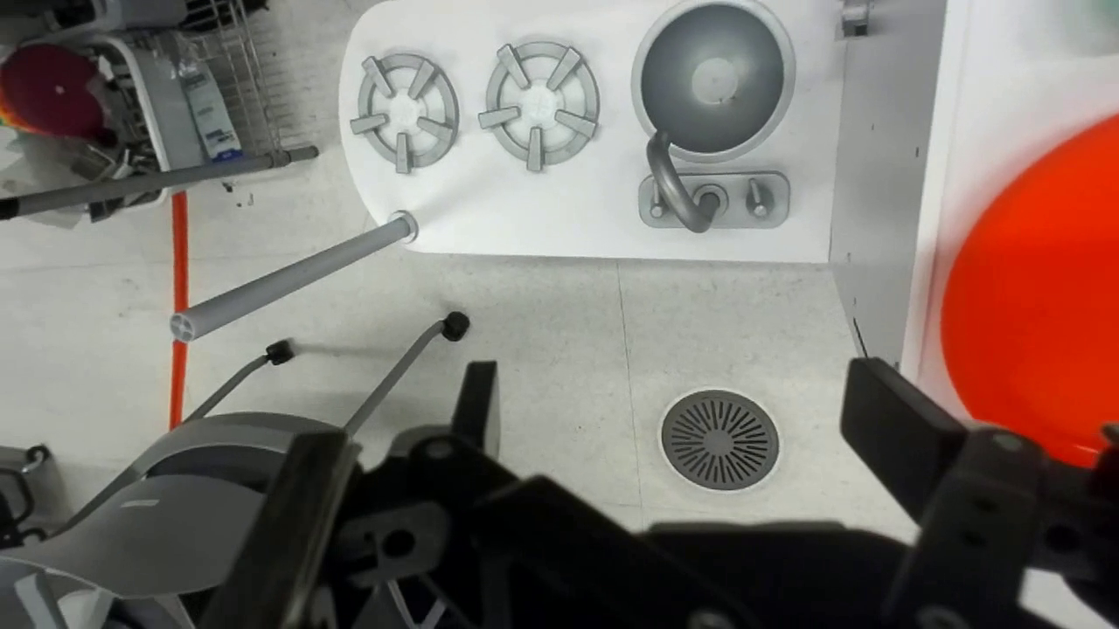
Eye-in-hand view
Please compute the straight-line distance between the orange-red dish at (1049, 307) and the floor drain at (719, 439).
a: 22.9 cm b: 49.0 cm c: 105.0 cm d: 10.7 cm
c
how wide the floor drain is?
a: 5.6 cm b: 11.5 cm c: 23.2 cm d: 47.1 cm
c
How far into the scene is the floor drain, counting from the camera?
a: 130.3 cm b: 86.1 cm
a
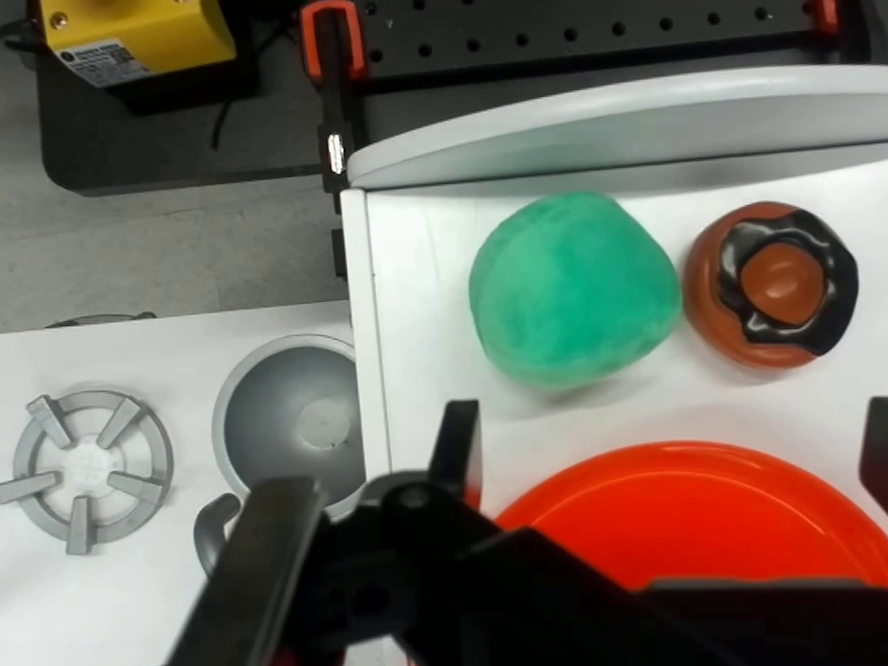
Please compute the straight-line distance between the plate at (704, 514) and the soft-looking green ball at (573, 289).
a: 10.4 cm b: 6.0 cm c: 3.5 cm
a
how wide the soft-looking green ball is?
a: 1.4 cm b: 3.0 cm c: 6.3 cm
c
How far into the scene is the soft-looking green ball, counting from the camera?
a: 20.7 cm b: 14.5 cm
a
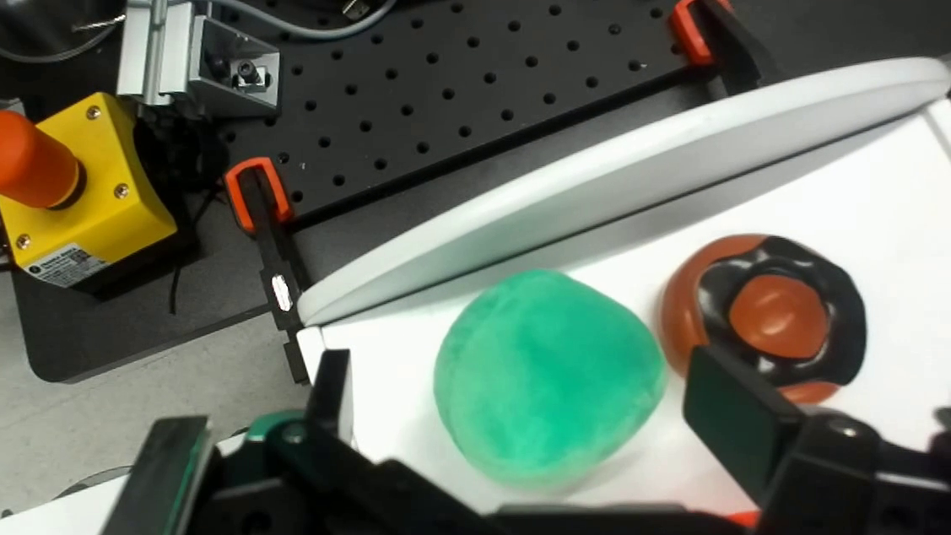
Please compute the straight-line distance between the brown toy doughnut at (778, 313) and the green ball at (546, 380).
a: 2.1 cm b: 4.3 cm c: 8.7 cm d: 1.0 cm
c
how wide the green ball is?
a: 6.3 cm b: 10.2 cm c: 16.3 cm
a
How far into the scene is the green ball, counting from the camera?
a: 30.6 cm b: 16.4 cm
b
